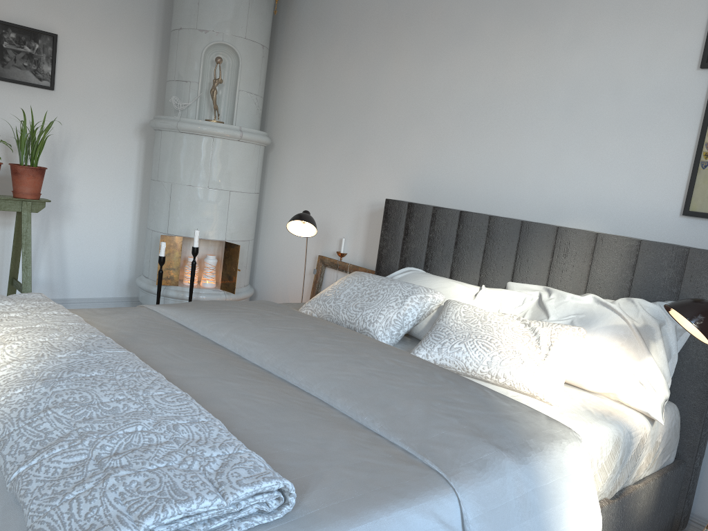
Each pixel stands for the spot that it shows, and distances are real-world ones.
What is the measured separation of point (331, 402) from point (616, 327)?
3.56ft

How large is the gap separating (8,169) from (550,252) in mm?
3168

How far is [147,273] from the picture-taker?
396 cm

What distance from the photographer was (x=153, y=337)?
1.89 metres

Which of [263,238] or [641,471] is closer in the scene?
[641,471]

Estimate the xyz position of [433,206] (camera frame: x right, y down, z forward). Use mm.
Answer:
(384, -342, 2976)

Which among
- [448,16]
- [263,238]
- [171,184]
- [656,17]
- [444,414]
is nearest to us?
[444,414]

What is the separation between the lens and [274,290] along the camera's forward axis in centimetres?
424

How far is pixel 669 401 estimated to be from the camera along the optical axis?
2110 millimetres

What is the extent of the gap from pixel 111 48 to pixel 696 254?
3573 mm

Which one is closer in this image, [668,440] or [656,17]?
[668,440]

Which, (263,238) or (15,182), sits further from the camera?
(263,238)

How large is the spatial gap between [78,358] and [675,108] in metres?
2.21

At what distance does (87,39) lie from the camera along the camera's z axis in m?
3.83

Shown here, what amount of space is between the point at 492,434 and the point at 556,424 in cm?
26

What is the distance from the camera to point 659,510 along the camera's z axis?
6.66ft

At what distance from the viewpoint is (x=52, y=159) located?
3.84 metres

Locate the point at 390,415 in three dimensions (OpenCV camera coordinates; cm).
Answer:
(9, 33, 147)

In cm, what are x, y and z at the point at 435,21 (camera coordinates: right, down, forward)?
(42, -132, 317)

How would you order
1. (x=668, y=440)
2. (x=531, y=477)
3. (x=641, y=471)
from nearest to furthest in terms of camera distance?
(x=531, y=477)
(x=641, y=471)
(x=668, y=440)

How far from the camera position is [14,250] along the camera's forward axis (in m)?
3.48

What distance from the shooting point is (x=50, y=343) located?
153cm

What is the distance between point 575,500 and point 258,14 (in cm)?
337
